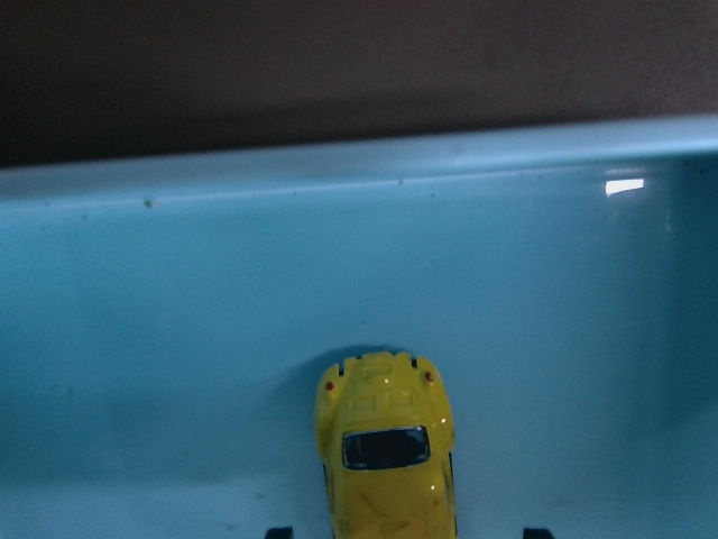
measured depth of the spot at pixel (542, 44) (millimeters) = 167
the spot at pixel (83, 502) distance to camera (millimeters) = 200
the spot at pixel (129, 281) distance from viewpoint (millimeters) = 182
